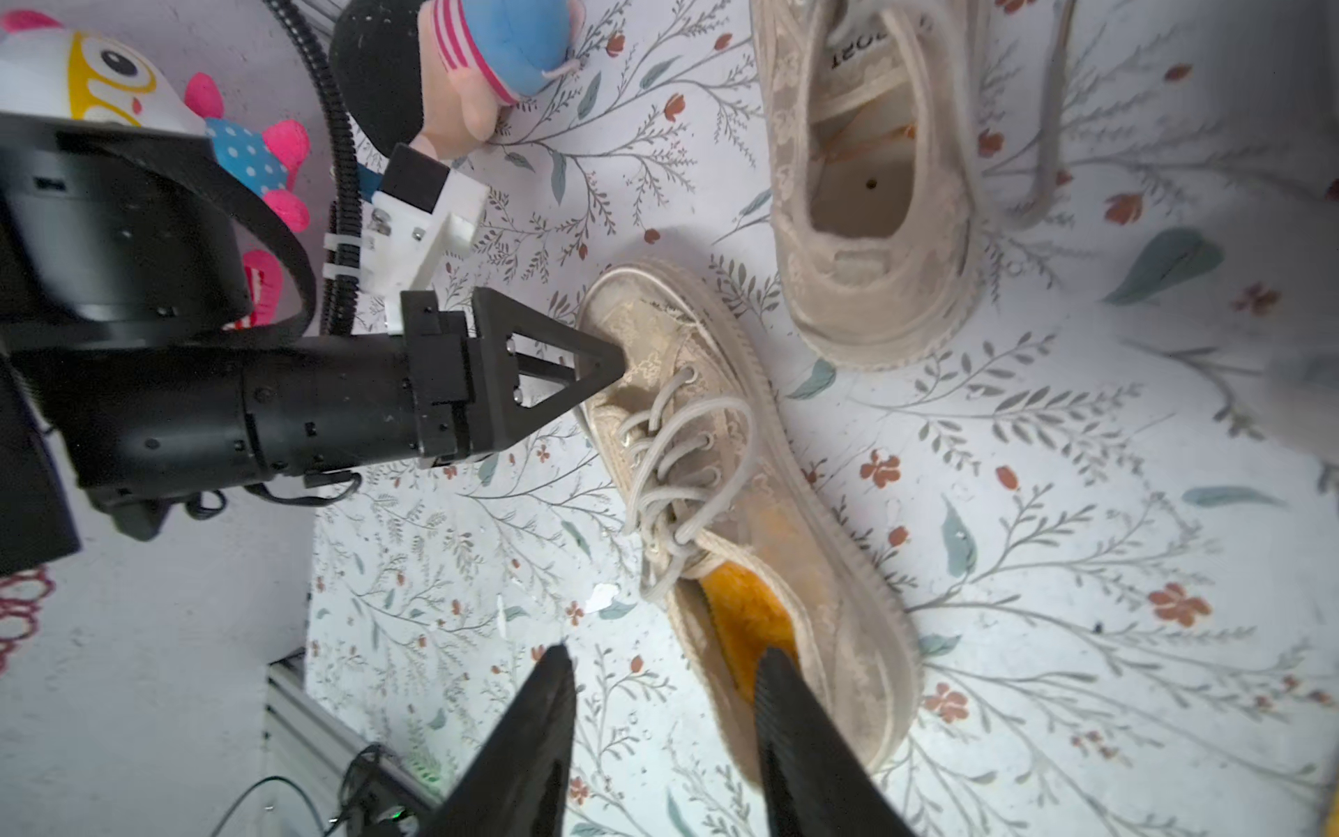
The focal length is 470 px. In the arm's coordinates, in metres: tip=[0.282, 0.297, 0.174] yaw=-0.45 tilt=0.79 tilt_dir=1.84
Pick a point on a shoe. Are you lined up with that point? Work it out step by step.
Shoe: at (755, 570)
Where the gripper would land if lowered straight down: (824, 569)
Gap right in the image ≈ -0.024 m
Gap up in the image ≈ -0.001 m
Image right, in the arm's axes = (cos(yaw), sin(yaw)) = (cos(-0.45), sin(-0.45)) = (0.900, -0.435)
Image up, in the arm's axes = (-sin(yaw), cos(yaw)) = (0.435, 0.900)
Move = gap right × image right + gap up × image up = -0.024 × (0.900, -0.435) + (-0.001) × (0.435, 0.900) = (-0.022, 0.010) m
Target = tip + move = (0.282, 0.297) + (-0.022, 0.010) = (0.260, 0.307) m
Length of the move = √((-0.022)² + 0.010²) = 0.024 m
Lined up (within 0.02 m)? 0.024 ≥ 0.02, so no
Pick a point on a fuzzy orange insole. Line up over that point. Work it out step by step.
Fuzzy orange insole: at (750, 620)
Where the gripper would land if lowered straight down: (824, 569)
Gap right in the image ≈ -0.039 m
Gap up in the image ≈ -0.030 m
Image right, in the arm's axes = (cos(yaw), sin(yaw)) = (cos(-0.45), sin(-0.45)) = (0.900, -0.435)
Image up, in the arm's axes = (-sin(yaw), cos(yaw)) = (0.435, 0.900)
Move = gap right × image right + gap up × image up = -0.039 × (0.900, -0.435) + (-0.030) × (0.435, 0.900) = (-0.048, -0.010) m
Target = tip + move = (0.282, 0.297) + (-0.048, -0.010) = (0.234, 0.287) m
Length of the move = √((-0.048)² + (-0.010)²) = 0.049 m
Lined up already (within 0.02 m)? 0.049 ≥ 0.02, so no
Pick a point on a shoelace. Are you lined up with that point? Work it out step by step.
Shoelace: at (653, 455)
Where the gripper would land if lowered straight down: (824, 569)
Gap right in the image ≈ -0.070 m
Gap up in the image ≈ 0.043 m
Image right, in the arm's axes = (cos(yaw), sin(yaw)) = (cos(-0.45), sin(-0.45)) = (0.900, -0.435)
Image up, in the arm's axes = (-sin(yaw), cos(yaw)) = (0.435, 0.900)
Move = gap right × image right + gap up × image up = -0.070 × (0.900, -0.435) + 0.043 × (0.435, 0.900) = (-0.044, 0.069) m
Target = tip + move = (0.282, 0.297) + (-0.044, 0.069) = (0.238, 0.366) m
Length of the move = √((-0.044)² + 0.069²) = 0.082 m
Lined up (within 0.02 m)? 0.082 ≥ 0.02, so no
